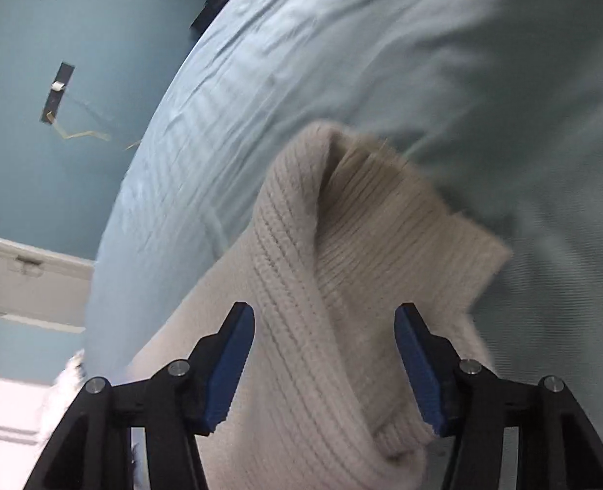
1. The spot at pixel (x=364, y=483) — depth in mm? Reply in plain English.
It's about 99 mm away.
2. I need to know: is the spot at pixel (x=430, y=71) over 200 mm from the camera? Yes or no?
no
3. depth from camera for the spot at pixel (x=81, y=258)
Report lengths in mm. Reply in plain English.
Maybe 1668 mm.
